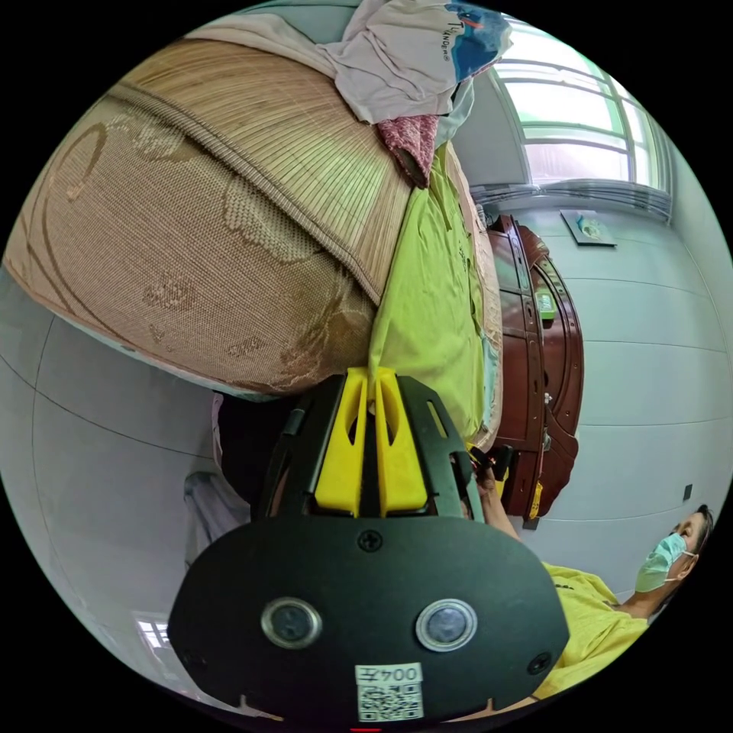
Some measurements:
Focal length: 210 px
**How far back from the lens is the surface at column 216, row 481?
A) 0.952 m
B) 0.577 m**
B) 0.577 m

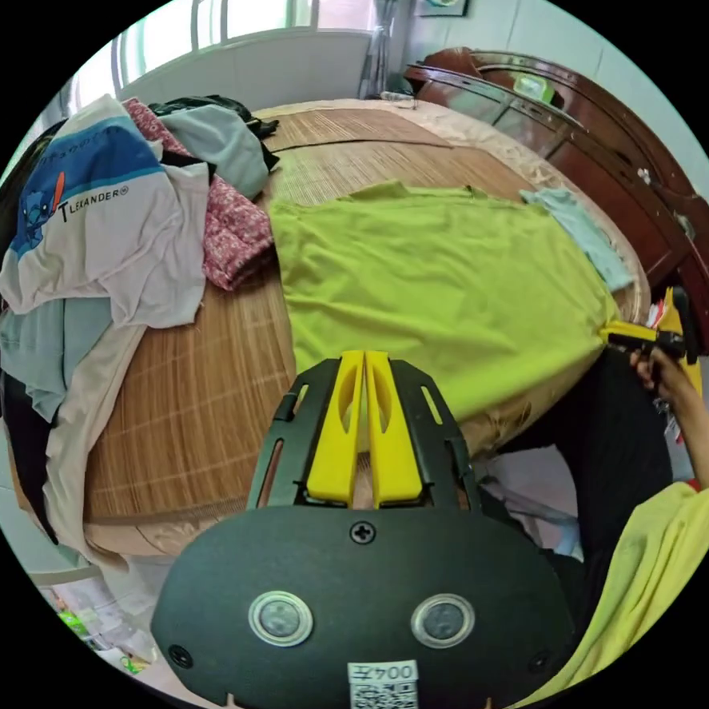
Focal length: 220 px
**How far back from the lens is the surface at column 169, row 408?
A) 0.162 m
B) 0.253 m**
B) 0.253 m

